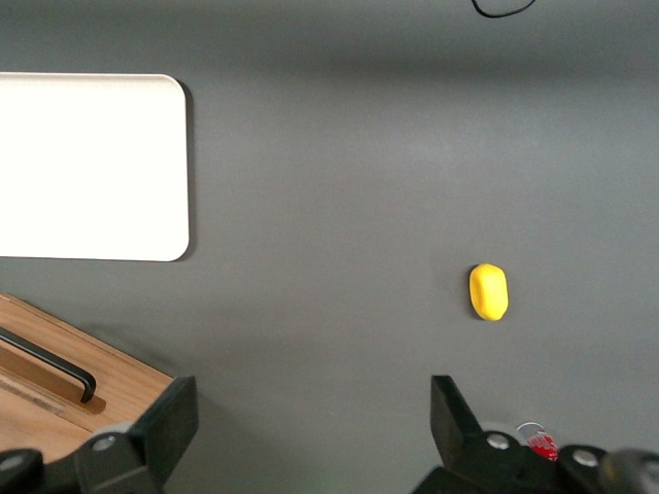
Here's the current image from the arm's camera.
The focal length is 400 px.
Operator: Along the optical axis, what's the offset from the cabinet at [61, 381] to the tray at [92, 165] in centimeters?
Robot: 8.7 cm
